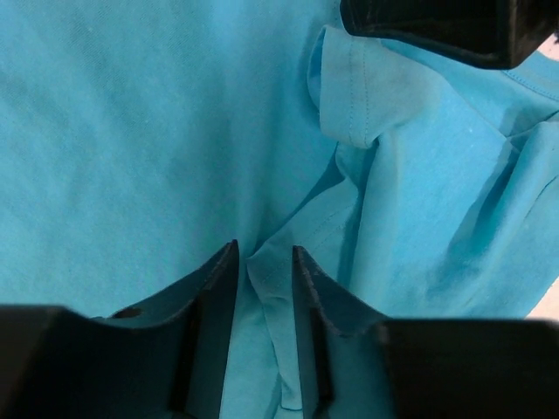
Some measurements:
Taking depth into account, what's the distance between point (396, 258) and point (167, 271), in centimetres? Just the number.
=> 11.3
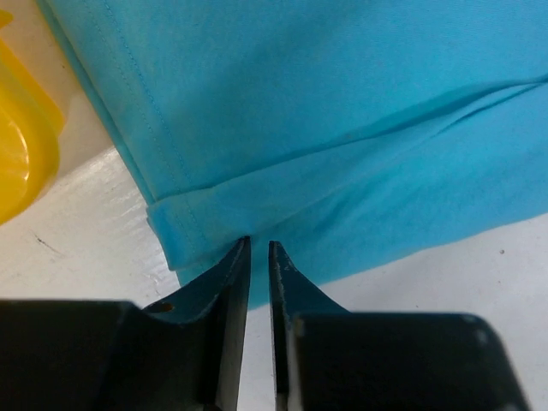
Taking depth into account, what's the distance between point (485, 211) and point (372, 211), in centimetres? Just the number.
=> 6.1
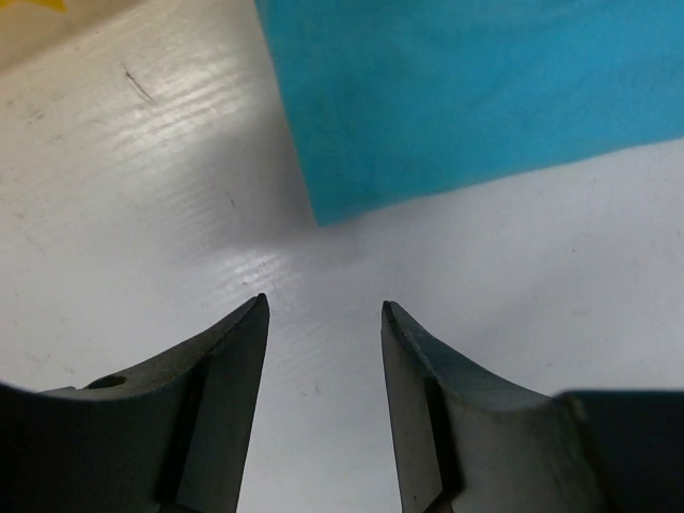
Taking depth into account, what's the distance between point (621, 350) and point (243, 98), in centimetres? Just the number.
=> 24.1
